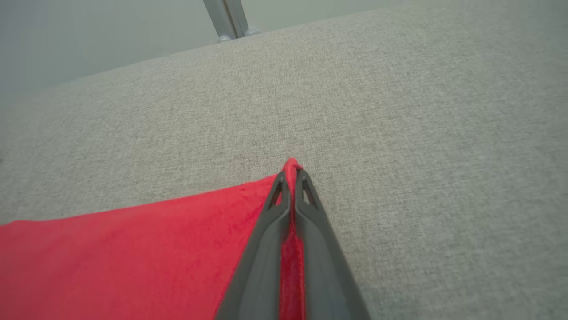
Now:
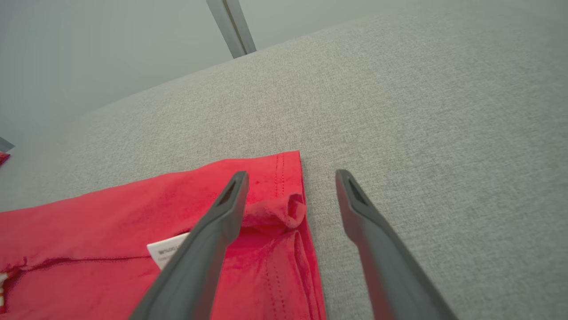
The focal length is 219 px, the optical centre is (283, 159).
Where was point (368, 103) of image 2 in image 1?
[474, 232]
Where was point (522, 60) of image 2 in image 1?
out of view
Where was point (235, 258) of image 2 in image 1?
out of view
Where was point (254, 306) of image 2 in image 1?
out of view
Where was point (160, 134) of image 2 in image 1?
[70, 208]
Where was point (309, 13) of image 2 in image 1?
out of view
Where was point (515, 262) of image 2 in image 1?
out of view
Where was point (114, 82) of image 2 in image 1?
[55, 49]
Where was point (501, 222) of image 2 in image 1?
out of view
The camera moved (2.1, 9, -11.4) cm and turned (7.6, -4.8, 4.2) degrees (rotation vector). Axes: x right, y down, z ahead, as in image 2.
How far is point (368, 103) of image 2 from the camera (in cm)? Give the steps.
Match in image 1: (474, 232)
Lens distortion: too large to triangulate
Depth ≈ 19.9 cm
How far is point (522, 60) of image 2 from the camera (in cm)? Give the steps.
Match in image 1: out of view, so can't triangulate
Depth ≈ 18.7 cm
